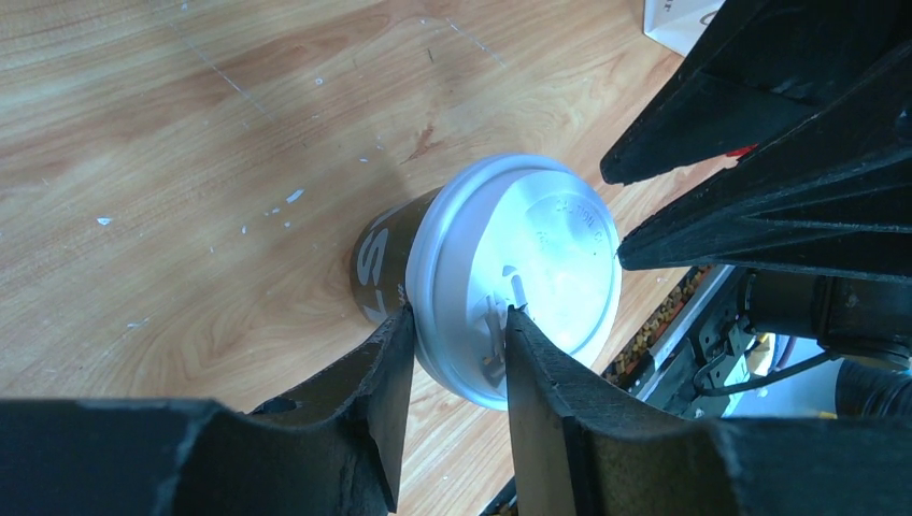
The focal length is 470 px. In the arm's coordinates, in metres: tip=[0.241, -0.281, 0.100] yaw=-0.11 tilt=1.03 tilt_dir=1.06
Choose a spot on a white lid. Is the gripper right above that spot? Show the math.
White lid: pixel (514, 246)
Spot straight below the gripper: (459, 316)
Gap right in the picture ≈ 0.010 m
Gap up in the picture ≈ 0.022 m
Picture right, in the arm's axes = (cos(yaw), sin(yaw)) = (cos(-0.11), sin(-0.11)) = (0.994, -0.110)
Picture up, in the arm's axes = (-sin(yaw), cos(yaw)) = (0.110, 0.994)
Move = gap right × picture right + gap up × picture up = 0.010 × (0.994, -0.110) + 0.022 × (0.110, 0.994) = (0.012, 0.021) m
Target = tip + move = (0.241, -0.281) + (0.012, 0.021) = (0.253, -0.260) m
Length of the move = √(0.012² + 0.021²) = 0.024 m
Lined up (within 0.02 m)? 0.024 ≥ 0.02, so no
